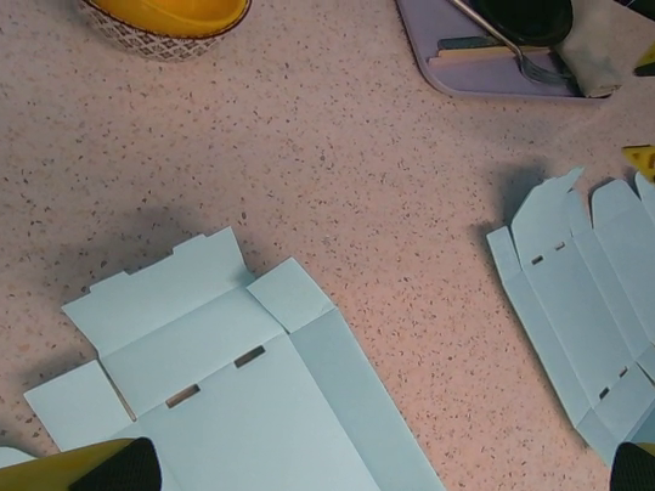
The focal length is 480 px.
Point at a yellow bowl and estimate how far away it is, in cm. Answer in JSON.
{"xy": [163, 17], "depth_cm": 26.5}
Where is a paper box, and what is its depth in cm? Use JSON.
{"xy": [611, 294], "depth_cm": 51.3}
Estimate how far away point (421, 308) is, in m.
0.39
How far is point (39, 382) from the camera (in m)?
0.26
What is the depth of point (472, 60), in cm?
49.3
